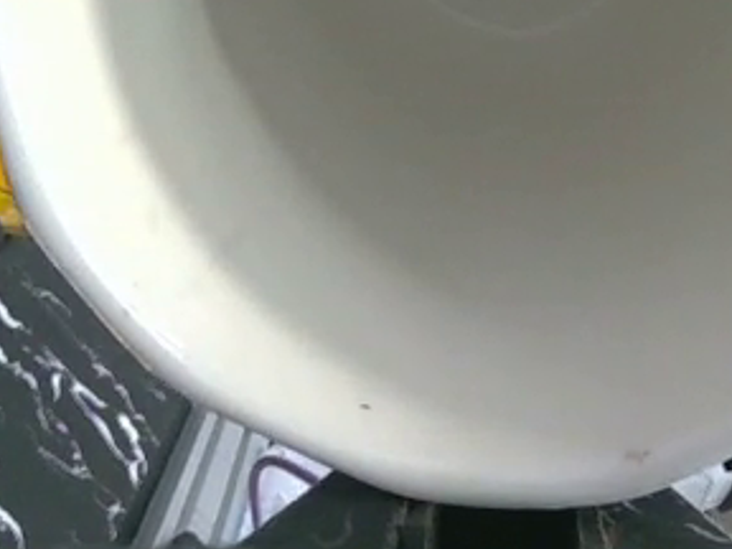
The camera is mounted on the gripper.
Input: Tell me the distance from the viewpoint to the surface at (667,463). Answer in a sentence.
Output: The distance between the lens and the surface at (667,463) is 9.4 cm.
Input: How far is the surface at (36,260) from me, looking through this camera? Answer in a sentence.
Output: The surface at (36,260) sits 69.2 cm from the camera.
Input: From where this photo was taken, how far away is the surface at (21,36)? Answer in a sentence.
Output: From where the picture was taken, the surface at (21,36) is about 9.5 cm away.
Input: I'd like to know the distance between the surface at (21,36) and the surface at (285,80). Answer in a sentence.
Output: The real-world distance between the surface at (21,36) and the surface at (285,80) is approximately 3.3 cm.
